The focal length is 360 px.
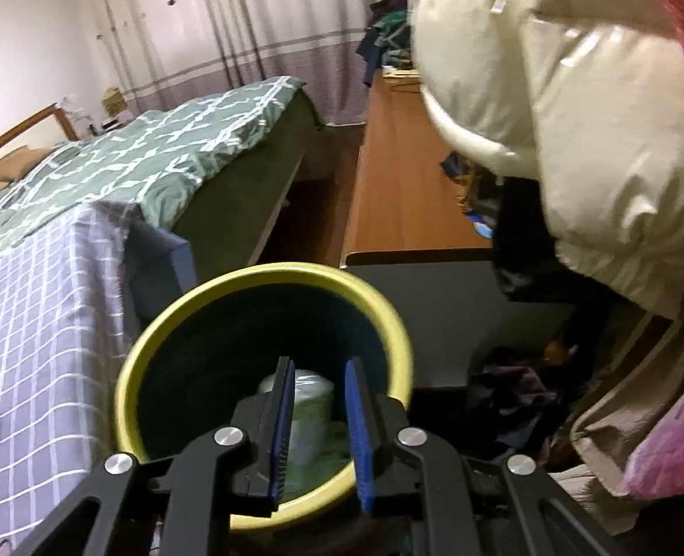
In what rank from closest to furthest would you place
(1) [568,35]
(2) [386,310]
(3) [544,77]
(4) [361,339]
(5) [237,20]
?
(1) [568,35] → (3) [544,77] → (2) [386,310] → (4) [361,339] → (5) [237,20]

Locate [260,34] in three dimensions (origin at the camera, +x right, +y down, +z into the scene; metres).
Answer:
(-0.592, -1.874, 2.224)

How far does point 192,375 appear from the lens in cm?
31.9

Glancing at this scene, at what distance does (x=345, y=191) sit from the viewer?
76.25 inches

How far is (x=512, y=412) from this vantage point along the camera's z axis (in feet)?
1.835

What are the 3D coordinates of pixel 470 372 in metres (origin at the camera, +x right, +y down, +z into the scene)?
(0.264, 0.192, 0.679)

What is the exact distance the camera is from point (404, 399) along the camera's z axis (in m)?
0.208

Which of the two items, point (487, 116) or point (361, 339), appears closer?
point (487, 116)

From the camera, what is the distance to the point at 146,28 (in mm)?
2142

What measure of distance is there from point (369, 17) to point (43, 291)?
2662 millimetres

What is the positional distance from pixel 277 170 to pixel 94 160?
1.027 metres

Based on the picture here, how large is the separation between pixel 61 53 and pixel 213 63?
1.519 meters

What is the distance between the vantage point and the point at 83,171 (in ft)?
4.461

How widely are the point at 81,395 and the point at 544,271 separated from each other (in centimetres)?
38.5

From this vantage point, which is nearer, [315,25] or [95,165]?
[95,165]

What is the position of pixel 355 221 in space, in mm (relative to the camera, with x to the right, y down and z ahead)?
(23, -94, 595)

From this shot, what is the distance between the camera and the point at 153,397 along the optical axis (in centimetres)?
26.8

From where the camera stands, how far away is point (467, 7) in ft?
0.490

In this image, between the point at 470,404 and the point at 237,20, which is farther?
the point at 237,20

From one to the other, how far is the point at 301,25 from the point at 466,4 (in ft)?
8.774

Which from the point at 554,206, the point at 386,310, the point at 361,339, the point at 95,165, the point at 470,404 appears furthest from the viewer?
the point at 95,165

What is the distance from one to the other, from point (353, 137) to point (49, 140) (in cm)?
247.3

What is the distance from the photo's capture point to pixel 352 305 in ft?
0.970
